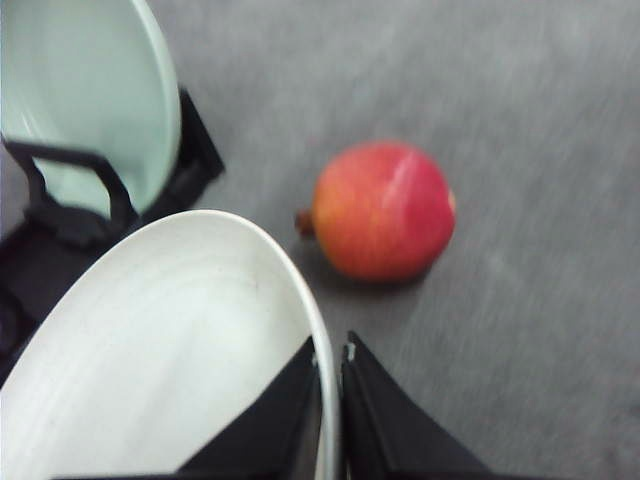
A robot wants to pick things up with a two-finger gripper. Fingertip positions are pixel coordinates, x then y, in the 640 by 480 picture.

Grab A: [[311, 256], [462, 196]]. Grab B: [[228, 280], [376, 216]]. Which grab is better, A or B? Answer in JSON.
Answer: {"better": "A", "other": "finger_hits_object"}

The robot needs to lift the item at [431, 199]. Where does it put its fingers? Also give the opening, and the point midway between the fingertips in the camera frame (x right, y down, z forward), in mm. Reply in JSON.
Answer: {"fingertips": [[305, 231], [466, 201]], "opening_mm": 90, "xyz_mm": [29, -12, 252]}

